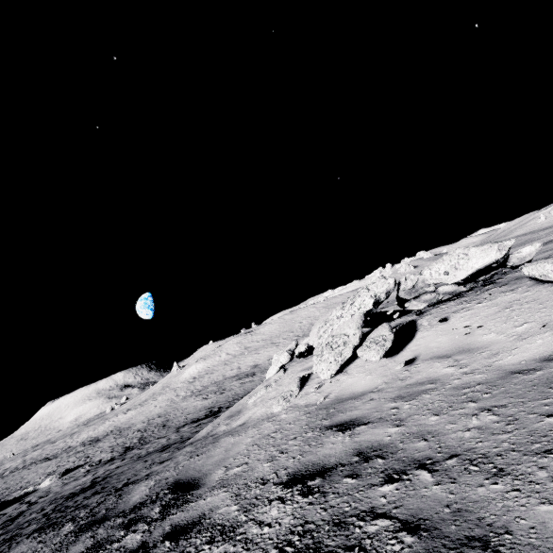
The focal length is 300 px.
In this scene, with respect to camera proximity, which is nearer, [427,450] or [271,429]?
[427,450]

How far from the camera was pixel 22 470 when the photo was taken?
168 feet

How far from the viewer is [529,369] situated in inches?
120

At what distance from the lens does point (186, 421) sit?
3025cm

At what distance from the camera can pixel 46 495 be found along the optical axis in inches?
714

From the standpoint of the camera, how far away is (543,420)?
2.12 meters

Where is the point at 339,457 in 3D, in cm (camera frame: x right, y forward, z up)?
(58, 281, -171)

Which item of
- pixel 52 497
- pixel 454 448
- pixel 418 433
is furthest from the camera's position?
pixel 52 497

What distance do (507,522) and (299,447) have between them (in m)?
2.34

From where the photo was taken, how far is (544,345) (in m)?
3.38

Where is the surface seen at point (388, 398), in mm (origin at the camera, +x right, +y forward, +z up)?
(1443, 3915, -1601)

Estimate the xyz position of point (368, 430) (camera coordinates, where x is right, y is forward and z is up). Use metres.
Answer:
(0.96, 3.15, -1.63)

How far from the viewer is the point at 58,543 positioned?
4184 mm

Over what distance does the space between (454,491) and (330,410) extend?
2.75 m

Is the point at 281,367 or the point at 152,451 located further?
the point at 152,451

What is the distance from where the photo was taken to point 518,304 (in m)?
4.79

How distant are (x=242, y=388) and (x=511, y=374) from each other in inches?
1498

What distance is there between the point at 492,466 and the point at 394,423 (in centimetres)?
126

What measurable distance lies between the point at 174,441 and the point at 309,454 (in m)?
15.4

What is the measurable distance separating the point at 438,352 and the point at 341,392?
166 cm

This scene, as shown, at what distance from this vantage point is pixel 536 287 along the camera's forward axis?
506cm

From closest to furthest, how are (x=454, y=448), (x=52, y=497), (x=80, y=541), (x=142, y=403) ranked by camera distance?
(x=454, y=448)
(x=80, y=541)
(x=52, y=497)
(x=142, y=403)

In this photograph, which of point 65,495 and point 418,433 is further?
point 65,495
